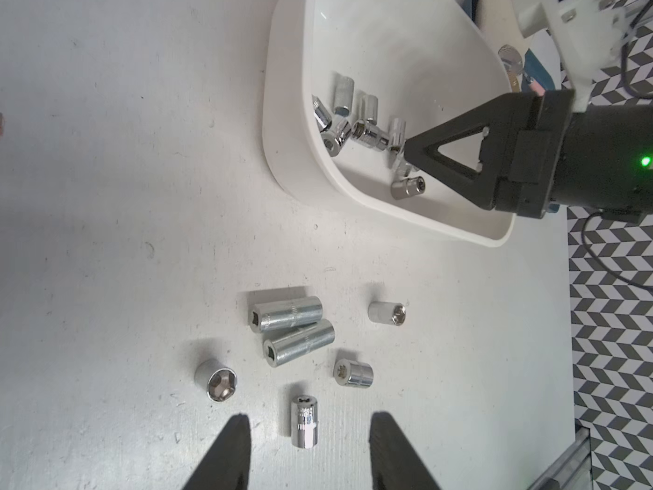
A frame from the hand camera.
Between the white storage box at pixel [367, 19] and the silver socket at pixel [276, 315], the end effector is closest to the silver socket.
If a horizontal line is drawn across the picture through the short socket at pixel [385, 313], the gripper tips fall below it.
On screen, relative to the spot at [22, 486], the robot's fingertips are higher.
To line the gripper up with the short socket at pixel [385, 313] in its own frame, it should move 77mm right and 76mm down.
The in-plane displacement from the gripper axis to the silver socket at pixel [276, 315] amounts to 8mm left and 39mm down.
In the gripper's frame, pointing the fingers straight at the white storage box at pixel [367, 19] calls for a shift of 62mm right and 121mm up.
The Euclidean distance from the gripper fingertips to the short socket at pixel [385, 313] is 174mm.
